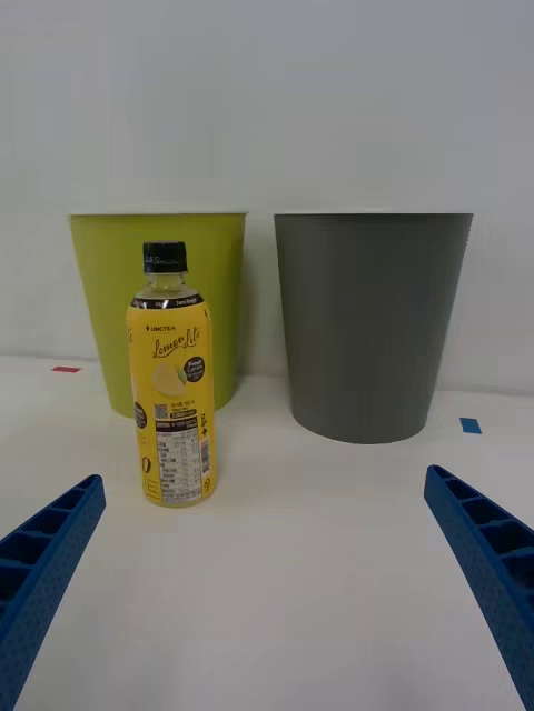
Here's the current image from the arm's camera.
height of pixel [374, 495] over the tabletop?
0.000 m

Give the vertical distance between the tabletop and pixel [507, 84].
0.361 m

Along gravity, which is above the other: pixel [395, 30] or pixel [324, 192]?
pixel [395, 30]

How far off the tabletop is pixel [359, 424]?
0.023 m

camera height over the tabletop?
0.229 m

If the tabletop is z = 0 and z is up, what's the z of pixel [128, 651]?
0.000 m

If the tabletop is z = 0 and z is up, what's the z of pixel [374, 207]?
0.235 m

